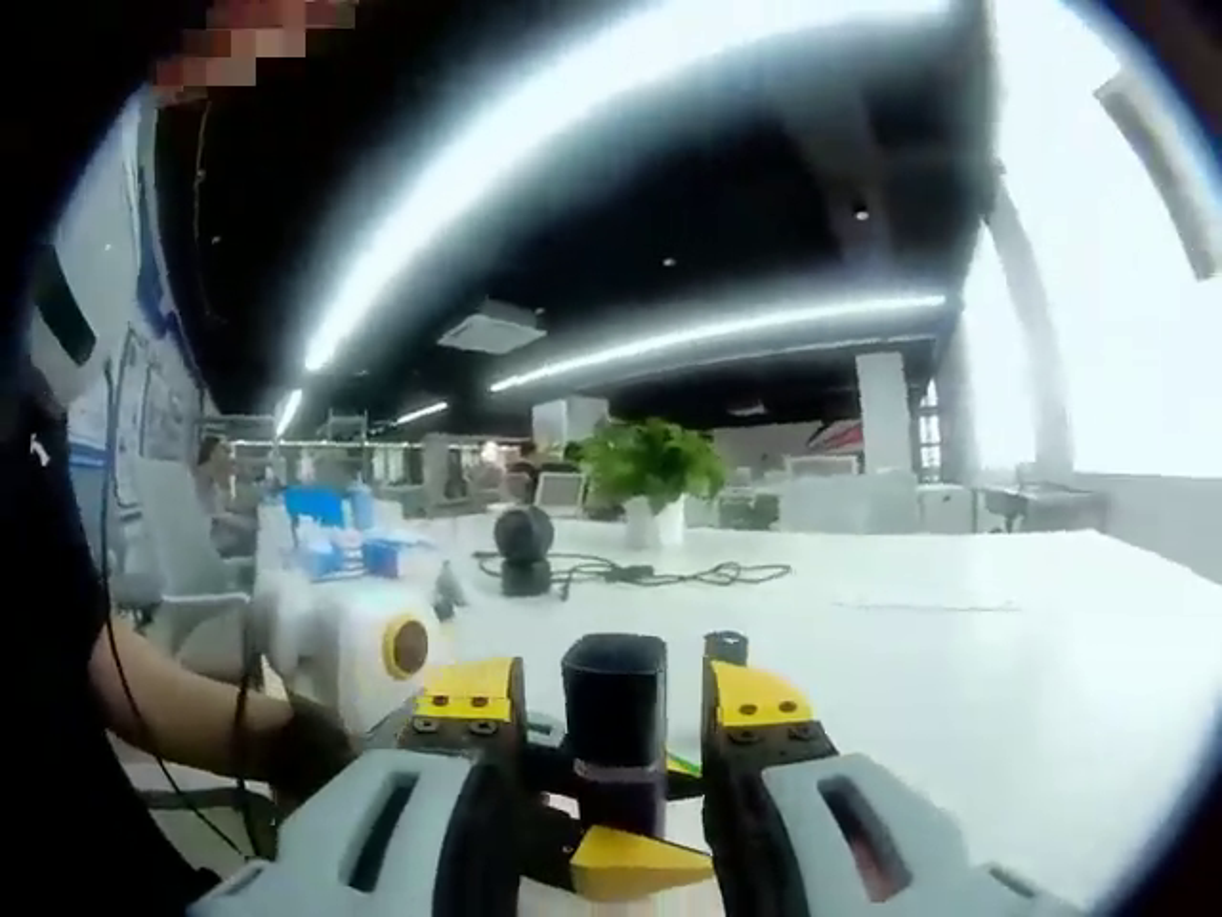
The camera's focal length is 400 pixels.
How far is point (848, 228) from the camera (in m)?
2.258
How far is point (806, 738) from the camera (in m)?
0.062
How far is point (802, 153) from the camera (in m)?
1.632
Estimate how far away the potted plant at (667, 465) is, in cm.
90.2
